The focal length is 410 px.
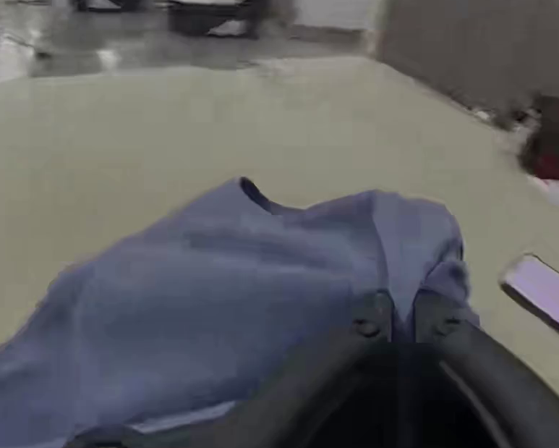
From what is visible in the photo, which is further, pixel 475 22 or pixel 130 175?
pixel 475 22

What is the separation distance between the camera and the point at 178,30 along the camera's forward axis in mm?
2551

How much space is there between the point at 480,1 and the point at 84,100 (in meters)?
0.802

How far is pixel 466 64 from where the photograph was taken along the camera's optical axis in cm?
76.5

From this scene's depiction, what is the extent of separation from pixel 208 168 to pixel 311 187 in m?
0.141

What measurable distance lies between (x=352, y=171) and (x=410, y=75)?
1.636 feet

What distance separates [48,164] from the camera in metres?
0.518

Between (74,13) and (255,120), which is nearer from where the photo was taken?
(255,120)

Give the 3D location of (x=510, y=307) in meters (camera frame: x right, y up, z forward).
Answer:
(0.236, -0.100, 0.390)

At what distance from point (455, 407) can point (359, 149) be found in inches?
23.02

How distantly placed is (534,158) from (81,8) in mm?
3403

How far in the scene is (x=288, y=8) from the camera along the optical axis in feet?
9.421

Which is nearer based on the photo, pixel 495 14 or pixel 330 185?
pixel 330 185

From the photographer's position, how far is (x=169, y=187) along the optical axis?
1.688 ft

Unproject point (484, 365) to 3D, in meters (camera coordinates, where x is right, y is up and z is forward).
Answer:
(0.041, -0.032, 0.078)

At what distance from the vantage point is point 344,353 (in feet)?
0.298

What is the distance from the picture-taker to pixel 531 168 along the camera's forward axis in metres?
0.582

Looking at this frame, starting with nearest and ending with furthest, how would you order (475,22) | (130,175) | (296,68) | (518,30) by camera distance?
(130,175) < (518,30) < (475,22) < (296,68)

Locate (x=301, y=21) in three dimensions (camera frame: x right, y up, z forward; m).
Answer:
(0.116, 1.506, 2.844)

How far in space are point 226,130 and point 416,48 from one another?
1.793ft

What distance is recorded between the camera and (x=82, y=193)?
482mm

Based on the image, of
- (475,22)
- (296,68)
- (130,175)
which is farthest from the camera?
(296,68)

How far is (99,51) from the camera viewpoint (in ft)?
7.160
